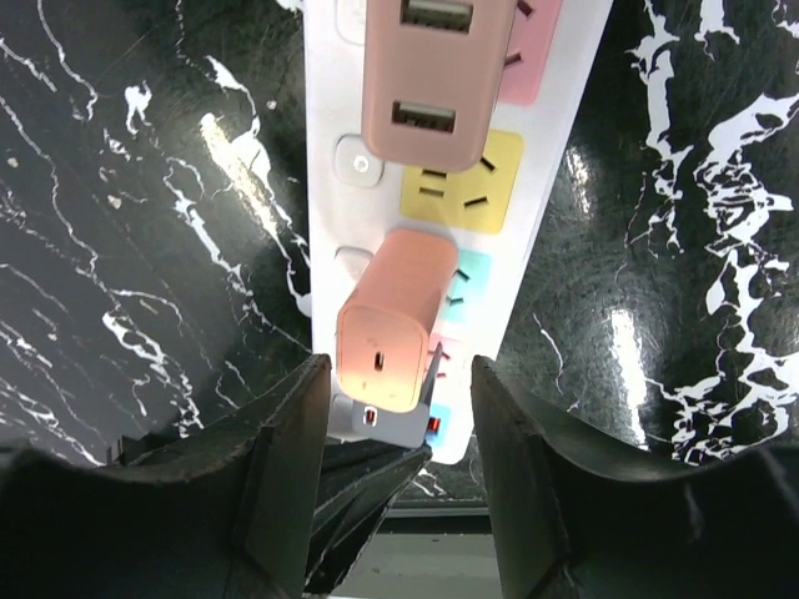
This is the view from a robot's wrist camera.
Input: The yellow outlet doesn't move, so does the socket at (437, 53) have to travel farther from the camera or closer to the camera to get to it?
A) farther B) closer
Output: A)
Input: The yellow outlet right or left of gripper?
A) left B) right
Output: B)
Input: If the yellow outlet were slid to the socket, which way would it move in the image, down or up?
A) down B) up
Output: B)
